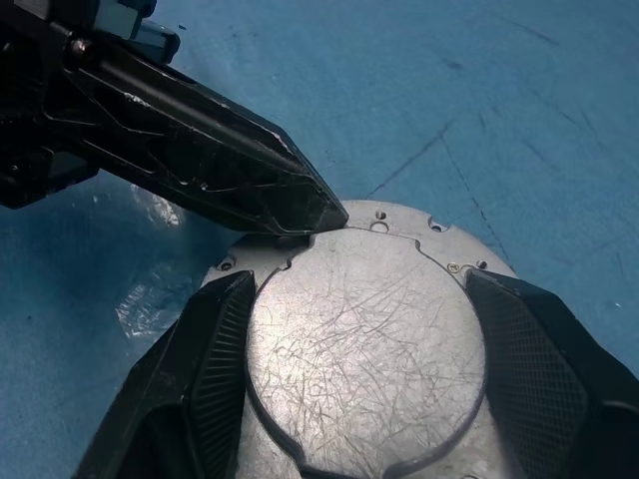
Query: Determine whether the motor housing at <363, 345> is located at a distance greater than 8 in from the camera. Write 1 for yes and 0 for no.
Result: 0
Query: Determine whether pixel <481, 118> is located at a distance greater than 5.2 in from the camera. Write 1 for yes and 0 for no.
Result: 1
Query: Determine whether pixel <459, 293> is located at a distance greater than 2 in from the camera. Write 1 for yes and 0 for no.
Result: 1
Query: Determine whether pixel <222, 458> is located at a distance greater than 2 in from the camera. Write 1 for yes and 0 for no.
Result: 1
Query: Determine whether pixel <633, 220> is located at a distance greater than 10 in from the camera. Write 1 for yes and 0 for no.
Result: 0
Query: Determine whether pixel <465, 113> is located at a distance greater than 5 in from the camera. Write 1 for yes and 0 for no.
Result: 1
